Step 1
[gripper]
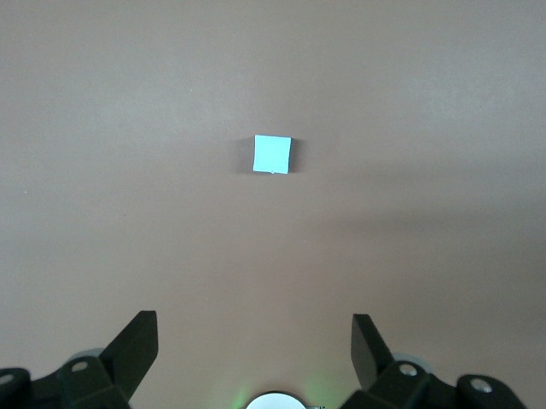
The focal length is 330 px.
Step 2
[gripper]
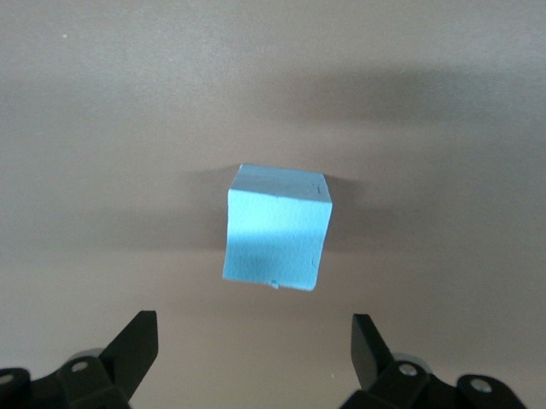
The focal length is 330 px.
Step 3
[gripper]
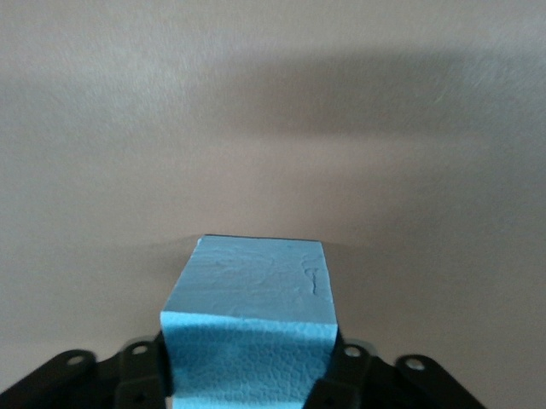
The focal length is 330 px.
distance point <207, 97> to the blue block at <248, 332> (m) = 0.096
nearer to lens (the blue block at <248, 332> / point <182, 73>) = blue block at <248, 332>
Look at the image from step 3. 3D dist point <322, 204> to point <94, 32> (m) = 0.121
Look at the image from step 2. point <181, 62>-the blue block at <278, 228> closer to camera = blue block at <278, 228>
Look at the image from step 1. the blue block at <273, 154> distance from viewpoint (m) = 0.564
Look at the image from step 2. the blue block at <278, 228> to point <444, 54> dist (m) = 0.152
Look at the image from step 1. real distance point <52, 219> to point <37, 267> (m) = 0.112
